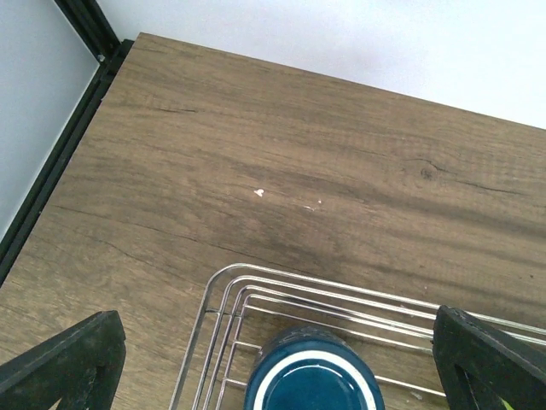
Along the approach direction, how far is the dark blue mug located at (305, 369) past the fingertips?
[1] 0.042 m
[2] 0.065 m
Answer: [2]
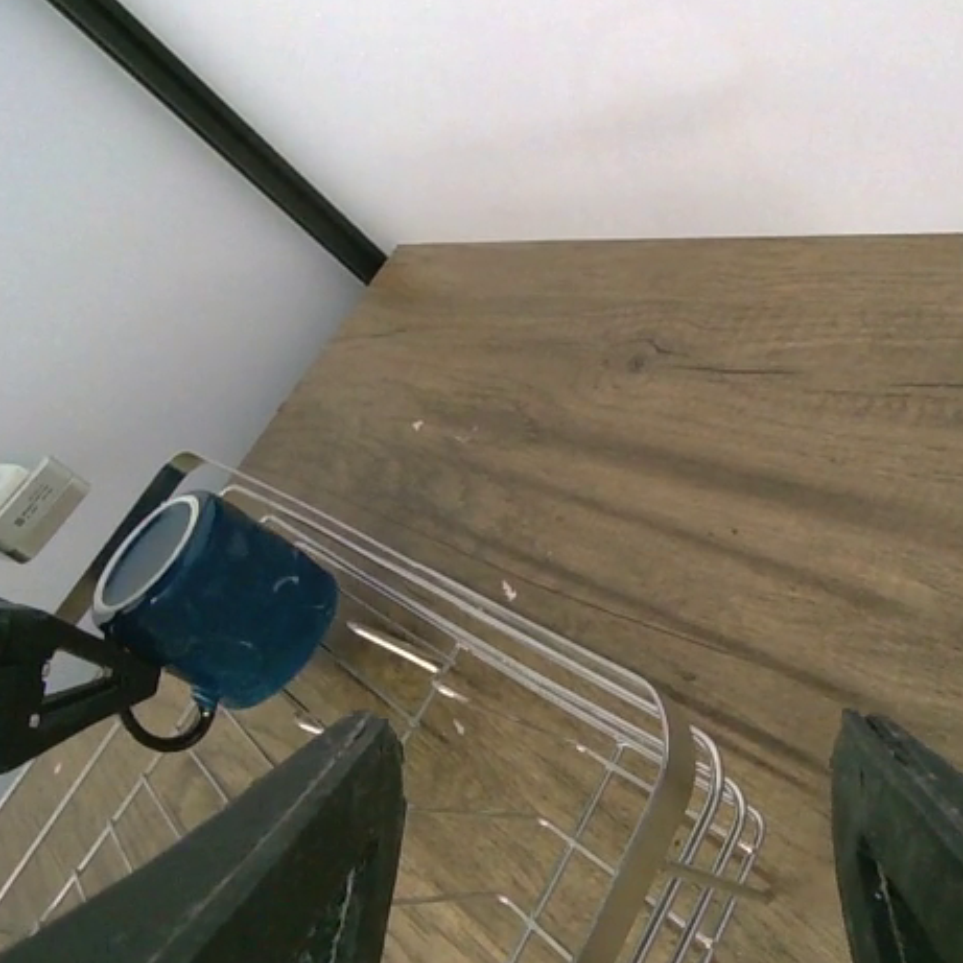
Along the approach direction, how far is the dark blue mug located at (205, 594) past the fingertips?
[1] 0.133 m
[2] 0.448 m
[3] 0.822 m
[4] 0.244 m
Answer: [4]
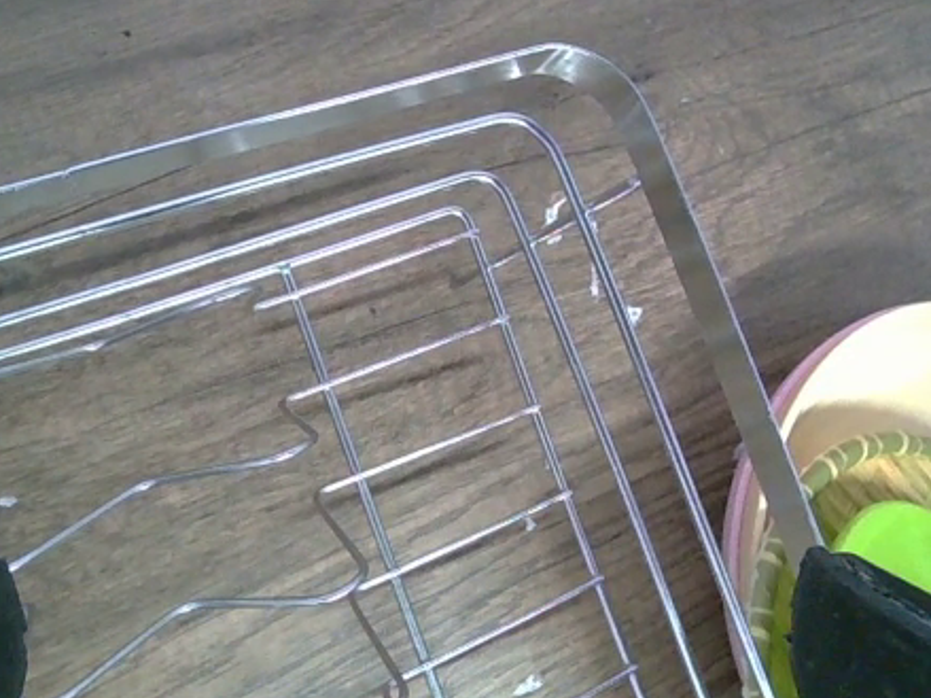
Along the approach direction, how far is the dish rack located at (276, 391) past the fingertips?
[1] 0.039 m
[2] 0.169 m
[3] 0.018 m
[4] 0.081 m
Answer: [2]
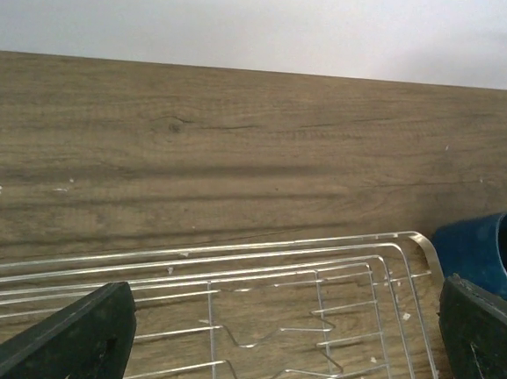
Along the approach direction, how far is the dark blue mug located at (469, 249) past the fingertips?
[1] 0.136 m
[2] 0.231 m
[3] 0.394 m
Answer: [2]
